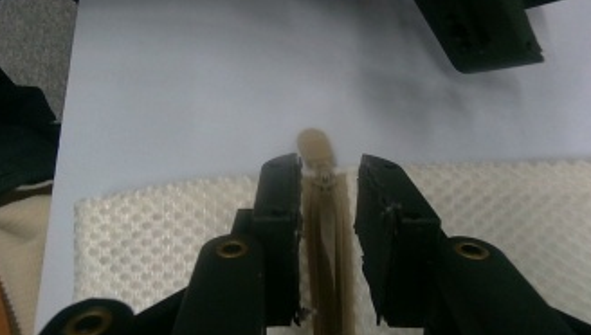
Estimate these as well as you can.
From where this photo was taken, how far away is point (231, 287) in inches? Answer in JSON.
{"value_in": 2.3}

From where this photo was taken, how far away is point (263, 22) in inches? Answer in JSON.
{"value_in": 6.3}

From where this photo was taken, how far away is point (27, 267) in inches? Answer in JSON.
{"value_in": 7.0}

From where this photo was taken, how far away is point (26, 328) in inches? Answer in JSON.
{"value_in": 7.1}

From where this photo was taken, how far away is point (377, 134) in inches? Answer in JSON.
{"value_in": 5.7}

From where this photo was taken, how far away is point (402, 202) in inches? Answer in JSON.
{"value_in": 2.9}

From where this photo was taken, how far away is point (163, 63) in inches? Answer in JSON.
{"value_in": 6.0}

How far are point (377, 134) and point (402, 202) from each other in inches? Answer in JSON.
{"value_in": 3.0}

